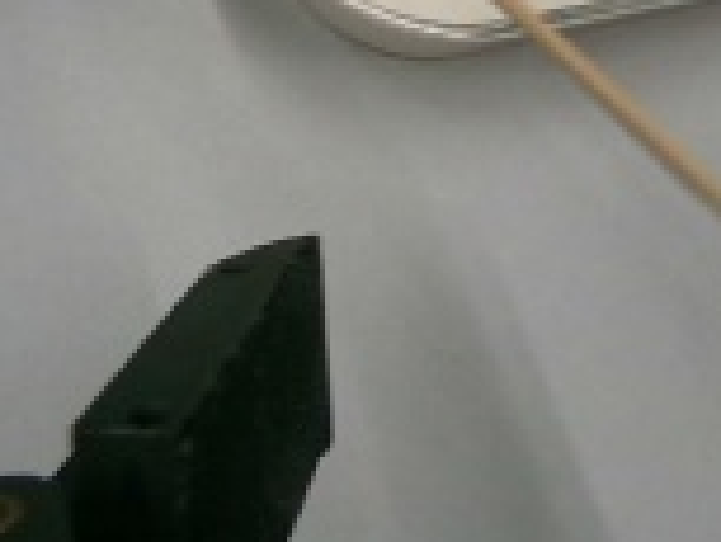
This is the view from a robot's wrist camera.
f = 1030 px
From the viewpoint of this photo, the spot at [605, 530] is 147 millimeters away.
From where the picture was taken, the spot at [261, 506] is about 82 millimeters away.
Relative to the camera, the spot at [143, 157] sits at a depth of 154 millimeters.
